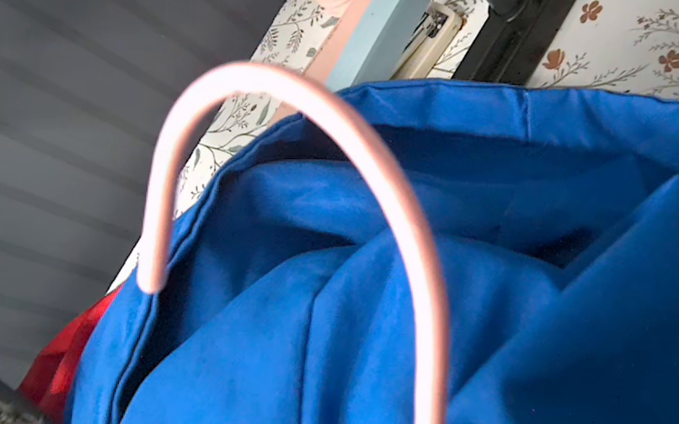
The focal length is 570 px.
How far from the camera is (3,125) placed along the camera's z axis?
64.2 centimetres

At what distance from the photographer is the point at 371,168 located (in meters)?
0.085

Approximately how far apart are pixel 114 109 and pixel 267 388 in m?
0.615

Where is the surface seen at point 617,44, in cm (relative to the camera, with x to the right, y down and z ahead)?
(18.3, -10.3, 34.1)

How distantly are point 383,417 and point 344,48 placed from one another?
41.6cm

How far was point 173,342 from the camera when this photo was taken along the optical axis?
16.5cm

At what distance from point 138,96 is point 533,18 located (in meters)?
0.481

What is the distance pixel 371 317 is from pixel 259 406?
0.031 m

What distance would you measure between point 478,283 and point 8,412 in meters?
0.169

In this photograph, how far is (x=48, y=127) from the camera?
66.2cm

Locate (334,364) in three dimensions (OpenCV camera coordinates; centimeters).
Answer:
(0.0, 3.1, 12.7)

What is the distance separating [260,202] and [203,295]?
0.029m

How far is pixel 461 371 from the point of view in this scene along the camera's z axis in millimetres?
111

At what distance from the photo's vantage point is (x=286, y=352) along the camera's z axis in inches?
5.24

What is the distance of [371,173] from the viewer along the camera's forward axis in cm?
8.5

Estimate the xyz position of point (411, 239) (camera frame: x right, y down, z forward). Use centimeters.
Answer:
(1.2, 0.4, 8.7)

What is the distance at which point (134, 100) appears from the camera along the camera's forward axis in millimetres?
691

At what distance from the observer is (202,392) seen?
144 millimetres
